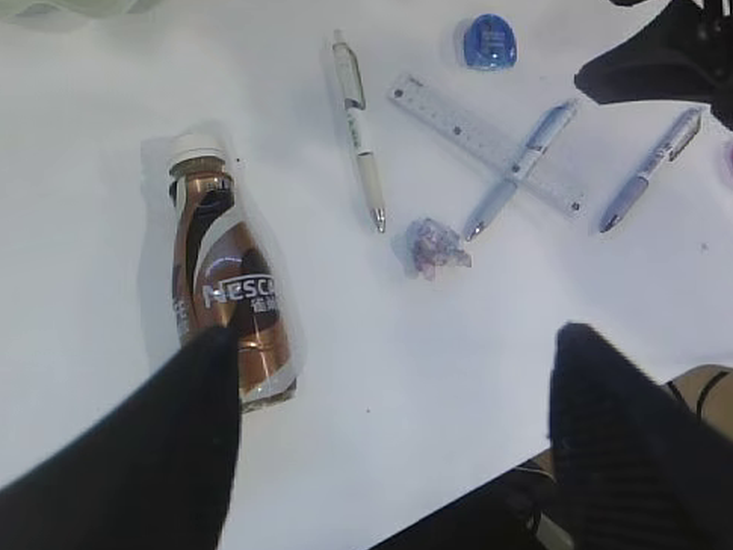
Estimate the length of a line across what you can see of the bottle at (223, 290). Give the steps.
Real span ≈ 16.5 cm
Edges: (188, 134), (250, 408)
Span in pixels = √((250 − 188)² + (408 − 134)²) = 281 px
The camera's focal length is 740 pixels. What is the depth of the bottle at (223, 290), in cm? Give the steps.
Distance from the camera = focal length × real span / span in pixels = 740 × 16.5 / 281 = 43.5 cm
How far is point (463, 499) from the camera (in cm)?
46.9
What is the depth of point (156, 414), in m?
0.089
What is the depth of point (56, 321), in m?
0.430
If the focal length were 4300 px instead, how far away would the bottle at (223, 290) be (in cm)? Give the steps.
Distance from the camera = focal length × real span / span in pixels = 4300 × 16.5 / 281 = 252.5 cm
